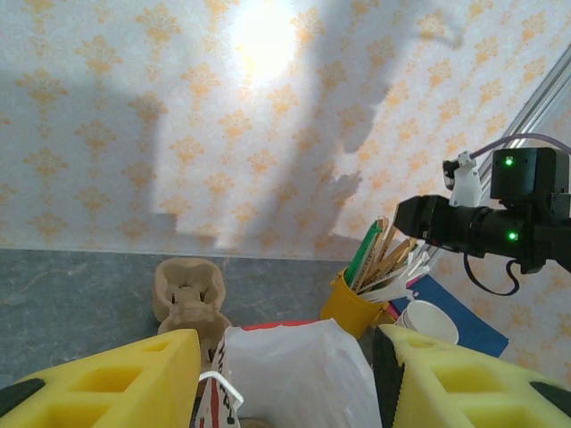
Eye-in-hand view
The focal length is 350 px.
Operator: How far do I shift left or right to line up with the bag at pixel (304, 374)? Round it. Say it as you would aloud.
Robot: Right by two centimetres.
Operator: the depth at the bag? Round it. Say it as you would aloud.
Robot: Thirty-nine centimetres.
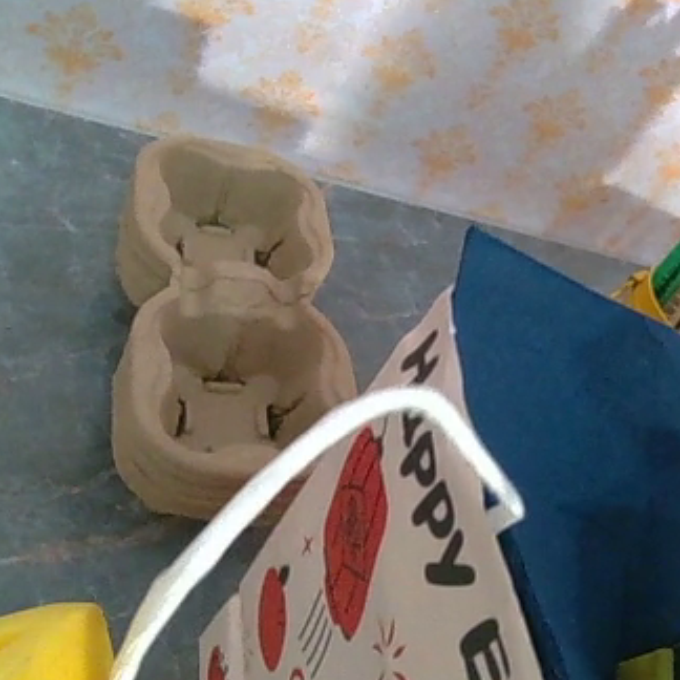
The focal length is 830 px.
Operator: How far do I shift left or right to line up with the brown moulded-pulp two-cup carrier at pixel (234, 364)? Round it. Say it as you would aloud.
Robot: Left by ten centimetres.
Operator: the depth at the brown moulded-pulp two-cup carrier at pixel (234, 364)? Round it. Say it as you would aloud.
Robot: Forty-two centimetres.
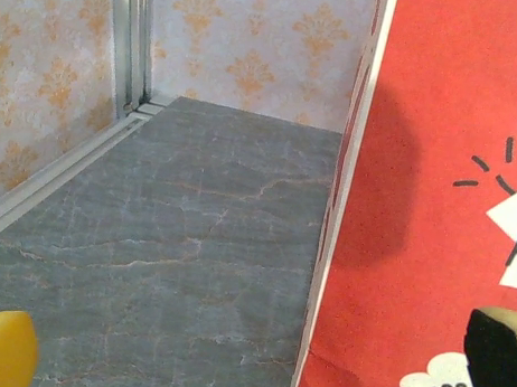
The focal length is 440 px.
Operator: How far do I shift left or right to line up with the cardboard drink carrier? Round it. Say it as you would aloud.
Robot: Right by six centimetres.
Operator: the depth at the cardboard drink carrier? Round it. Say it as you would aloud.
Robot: Thirteen centimetres.
